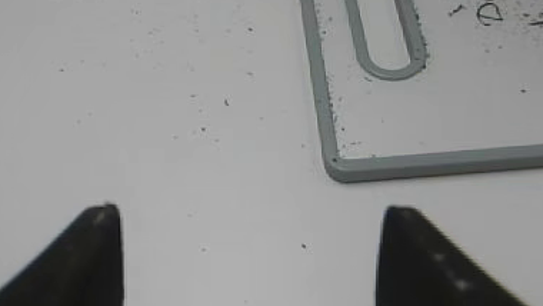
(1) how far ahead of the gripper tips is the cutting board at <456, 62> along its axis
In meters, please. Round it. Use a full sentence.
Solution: Along where the gripper points, the separation between its tips and the cutting board at <456, 62> is 0.28 meters.
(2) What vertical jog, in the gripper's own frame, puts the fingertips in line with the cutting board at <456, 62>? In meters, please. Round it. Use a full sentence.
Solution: For the arm to point straight at the cutting board at <456, 62>, its up/down shift in the tool frame is 0.06 meters down.
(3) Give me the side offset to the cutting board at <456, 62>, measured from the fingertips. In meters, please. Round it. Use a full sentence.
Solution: The sideways correction needed to align the end effector with the cutting board at <456, 62> is 0.12 meters right.
